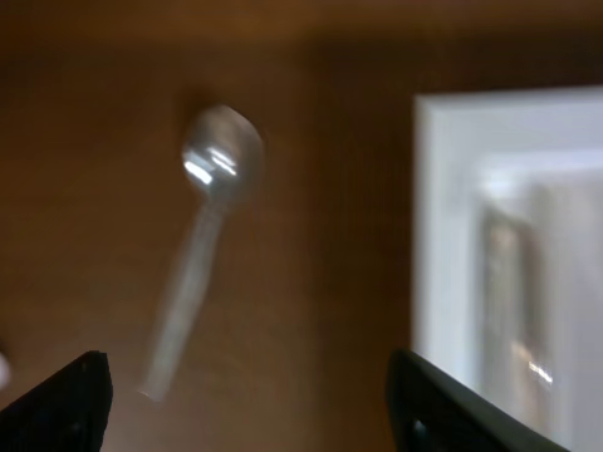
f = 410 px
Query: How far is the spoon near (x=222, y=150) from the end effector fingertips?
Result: approx. 115 millimetres
